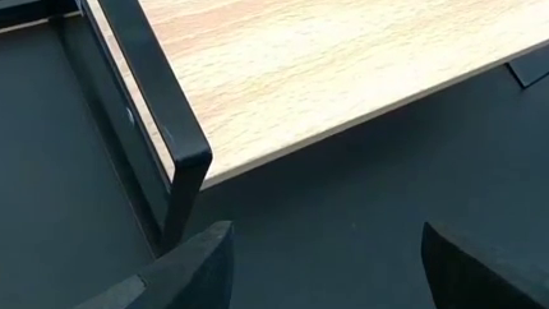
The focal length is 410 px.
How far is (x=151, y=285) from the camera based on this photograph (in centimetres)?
6.9

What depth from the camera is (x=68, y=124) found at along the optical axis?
0.936 ft

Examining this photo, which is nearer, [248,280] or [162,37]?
[162,37]

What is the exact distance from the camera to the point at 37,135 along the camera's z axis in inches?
10.92

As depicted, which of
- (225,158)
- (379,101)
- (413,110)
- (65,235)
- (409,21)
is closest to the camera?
(225,158)

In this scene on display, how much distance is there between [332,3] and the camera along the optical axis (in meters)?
0.188

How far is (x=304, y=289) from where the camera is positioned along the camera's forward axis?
28.4 cm

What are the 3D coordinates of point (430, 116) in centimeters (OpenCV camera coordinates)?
(14.2, -3.4, 37.2)

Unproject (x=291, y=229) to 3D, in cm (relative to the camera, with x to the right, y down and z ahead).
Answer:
(1.3, 5.4, 29.9)

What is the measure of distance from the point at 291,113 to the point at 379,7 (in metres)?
0.078

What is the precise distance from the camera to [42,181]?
267 mm

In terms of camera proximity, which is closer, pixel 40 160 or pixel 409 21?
pixel 409 21

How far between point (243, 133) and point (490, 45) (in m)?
0.142

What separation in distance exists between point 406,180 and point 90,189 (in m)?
0.240

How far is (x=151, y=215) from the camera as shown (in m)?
0.277

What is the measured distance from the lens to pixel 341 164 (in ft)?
1.081

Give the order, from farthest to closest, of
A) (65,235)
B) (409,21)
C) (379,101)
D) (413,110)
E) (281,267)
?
(413,110)
(281,267)
(65,235)
(409,21)
(379,101)

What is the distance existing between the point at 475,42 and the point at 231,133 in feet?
0.452

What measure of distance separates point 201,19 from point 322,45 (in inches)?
2.01

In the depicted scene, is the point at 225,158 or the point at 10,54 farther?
the point at 10,54

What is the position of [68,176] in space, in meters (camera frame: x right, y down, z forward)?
(-0.134, 0.015, 0.273)

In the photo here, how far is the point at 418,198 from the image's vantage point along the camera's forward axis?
1.104 ft

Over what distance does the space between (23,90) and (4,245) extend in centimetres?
10.6
